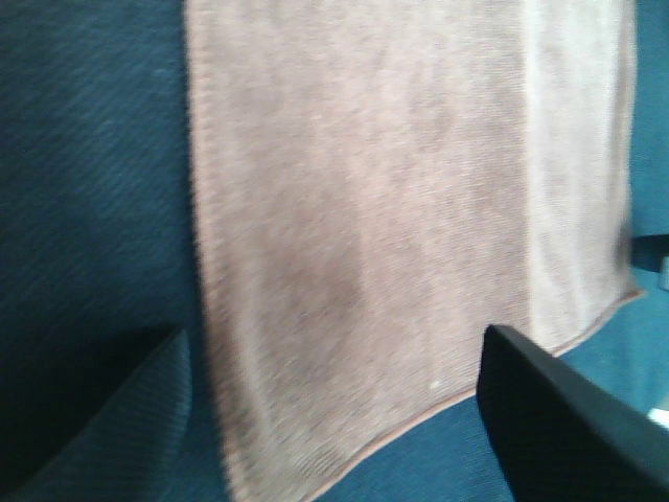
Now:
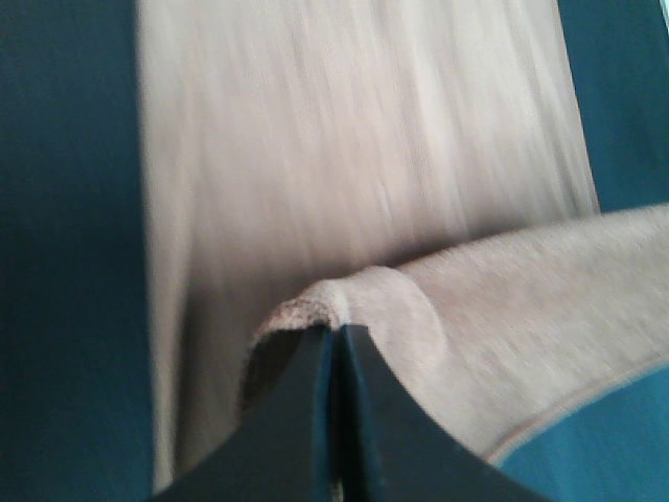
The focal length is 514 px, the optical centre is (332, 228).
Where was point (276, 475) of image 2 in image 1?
on the gripper
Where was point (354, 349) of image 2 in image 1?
on the gripper
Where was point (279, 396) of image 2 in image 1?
on the gripper
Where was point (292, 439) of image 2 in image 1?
on the gripper
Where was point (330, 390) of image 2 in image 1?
on the gripper
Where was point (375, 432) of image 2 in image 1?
on the gripper
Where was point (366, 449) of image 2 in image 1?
on the gripper
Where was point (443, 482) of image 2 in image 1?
on the gripper
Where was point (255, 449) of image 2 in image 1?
on the gripper
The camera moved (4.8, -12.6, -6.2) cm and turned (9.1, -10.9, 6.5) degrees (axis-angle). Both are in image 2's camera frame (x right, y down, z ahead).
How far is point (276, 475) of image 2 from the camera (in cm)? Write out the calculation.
In image 1: it moves with the camera, so can't triangulate
Estimated depth: about 6.4 cm
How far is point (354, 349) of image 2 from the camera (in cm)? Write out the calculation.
In image 1: it moves with the camera, so can't triangulate
Estimated depth: about 10.2 cm
